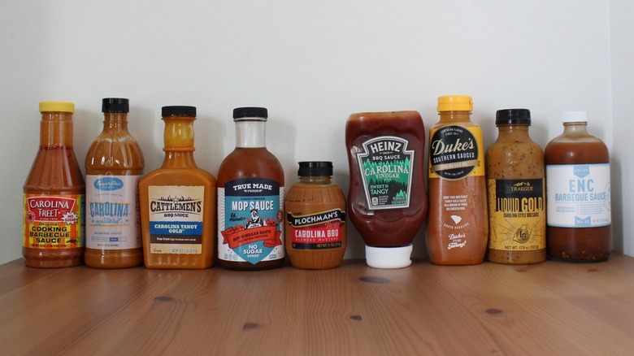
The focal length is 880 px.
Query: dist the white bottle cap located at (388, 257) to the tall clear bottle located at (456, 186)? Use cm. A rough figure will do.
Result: 12 cm
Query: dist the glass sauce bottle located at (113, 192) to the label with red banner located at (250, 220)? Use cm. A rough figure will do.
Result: 18 cm
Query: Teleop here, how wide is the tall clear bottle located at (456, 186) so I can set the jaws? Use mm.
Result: 69 mm
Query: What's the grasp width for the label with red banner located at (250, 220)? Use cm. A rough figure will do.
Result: 8 cm
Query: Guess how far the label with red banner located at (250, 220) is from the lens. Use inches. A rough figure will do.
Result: 42 in
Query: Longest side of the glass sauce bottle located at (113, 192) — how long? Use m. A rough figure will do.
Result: 0.21 m
